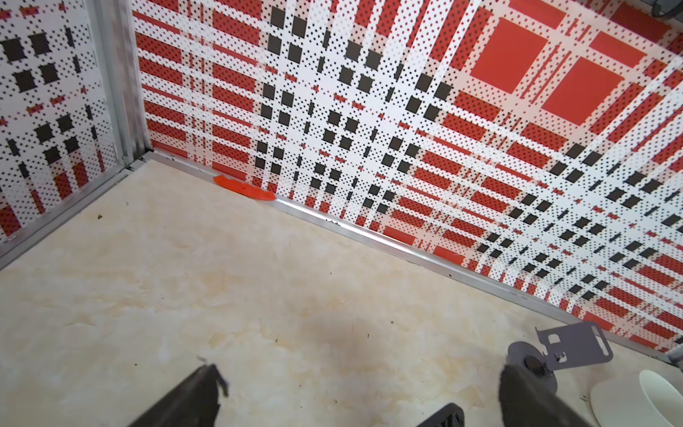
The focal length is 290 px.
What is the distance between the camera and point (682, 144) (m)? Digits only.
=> 0.396
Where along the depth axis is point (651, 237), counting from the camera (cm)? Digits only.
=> 49.3
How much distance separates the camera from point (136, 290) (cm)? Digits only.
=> 38.2
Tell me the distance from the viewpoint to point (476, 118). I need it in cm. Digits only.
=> 44.3
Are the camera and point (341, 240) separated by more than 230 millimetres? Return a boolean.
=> true
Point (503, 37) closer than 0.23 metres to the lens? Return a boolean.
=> false
